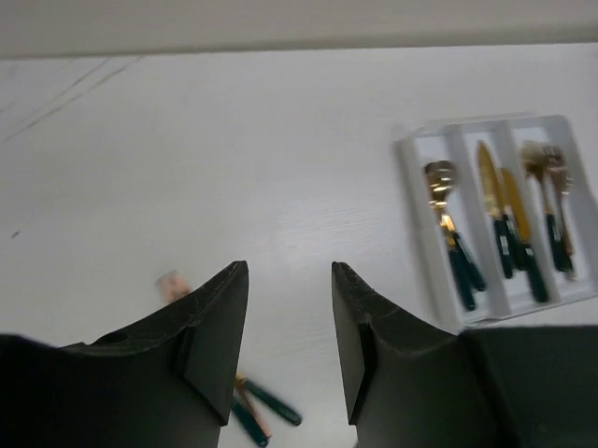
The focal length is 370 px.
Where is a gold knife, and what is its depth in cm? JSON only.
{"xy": [534, 275], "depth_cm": 50.2}
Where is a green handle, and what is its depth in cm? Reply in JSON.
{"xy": [281, 408], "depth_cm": 41.2}
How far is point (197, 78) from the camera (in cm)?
47.1
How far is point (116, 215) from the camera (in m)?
0.42
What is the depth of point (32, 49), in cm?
42.4
